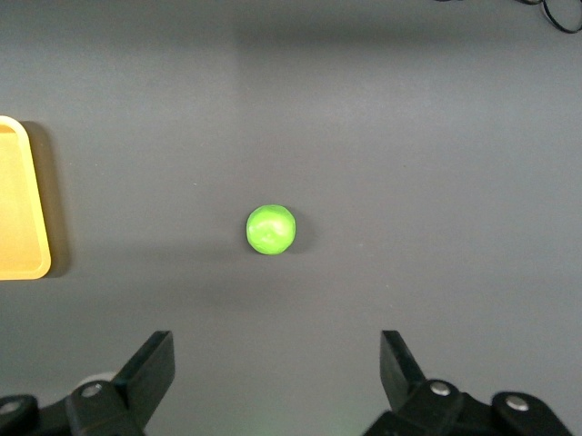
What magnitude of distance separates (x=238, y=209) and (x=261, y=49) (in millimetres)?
254

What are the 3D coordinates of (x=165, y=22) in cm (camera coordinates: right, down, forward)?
(-19.5, -30.2, 53.3)

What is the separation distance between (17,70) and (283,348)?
2.085 ft

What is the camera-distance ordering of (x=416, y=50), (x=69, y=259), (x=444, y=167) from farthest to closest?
(x=69, y=259) > (x=444, y=167) > (x=416, y=50)

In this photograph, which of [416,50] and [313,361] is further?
[313,361]

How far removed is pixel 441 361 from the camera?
0.644 metres

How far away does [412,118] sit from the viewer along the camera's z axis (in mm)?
557

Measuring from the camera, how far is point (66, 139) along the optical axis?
22.47 inches

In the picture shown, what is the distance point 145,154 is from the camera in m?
0.574

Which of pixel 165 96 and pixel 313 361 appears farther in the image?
pixel 313 361

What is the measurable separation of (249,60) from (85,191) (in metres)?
0.348

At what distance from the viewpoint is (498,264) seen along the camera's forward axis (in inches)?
23.81

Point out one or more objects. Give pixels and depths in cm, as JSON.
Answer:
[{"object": "apple", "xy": [272, 230], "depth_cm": 52.6}]

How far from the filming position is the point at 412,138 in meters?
0.564

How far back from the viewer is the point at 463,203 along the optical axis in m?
0.584

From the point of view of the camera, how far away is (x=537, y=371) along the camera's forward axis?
646mm

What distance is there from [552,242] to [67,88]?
83.9 centimetres

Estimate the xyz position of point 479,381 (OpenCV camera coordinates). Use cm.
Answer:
(34.8, 30.3, 65.2)
